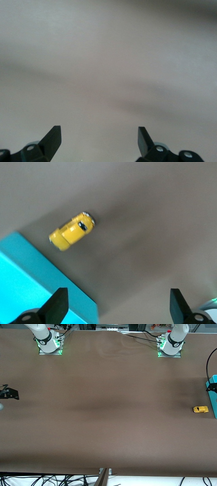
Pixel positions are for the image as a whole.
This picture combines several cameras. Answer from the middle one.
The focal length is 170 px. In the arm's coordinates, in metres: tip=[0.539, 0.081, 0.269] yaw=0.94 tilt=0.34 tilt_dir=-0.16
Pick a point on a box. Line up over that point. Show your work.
Box: pixel (13, 273)
Where the gripper would land: (107, 210)
Gap right in the picture ≈ -0.243 m
Gap up in the picture ≈ -0.143 m
Picture right, in the arm's axes = (cos(yaw), sin(yaw)) = (cos(0.94), sin(0.94)) = (0.590, 0.808)
Picture up, in the arm's axes = (-sin(yaw), cos(yaw)) = (-0.808, 0.590)
Move = gap right * picture right + gap up * picture up = -0.243 * (0.590, 0.808) + (-0.143) * (-0.808, 0.590) = (-0.028, -0.281) m
Target = tip + move = (0.539, 0.081) + (-0.028, -0.281) = (0.511, -0.200) m
Distance to move = sqrt((-0.028)^2 + (-0.281)^2) = 0.282 m
Lined up already (within 0.02 m)? 0.282 >= 0.02, so no
